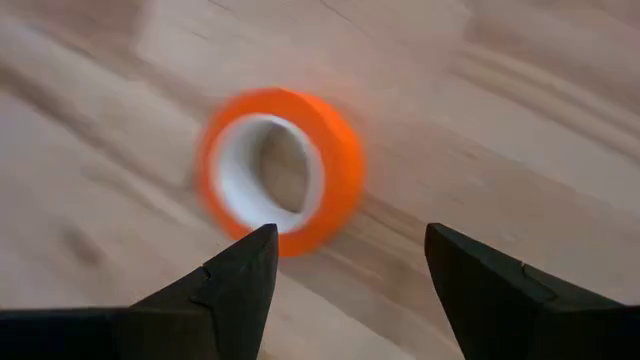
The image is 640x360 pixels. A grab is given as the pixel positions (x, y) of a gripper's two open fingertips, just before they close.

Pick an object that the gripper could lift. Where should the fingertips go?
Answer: [[276, 70], [315, 264]]

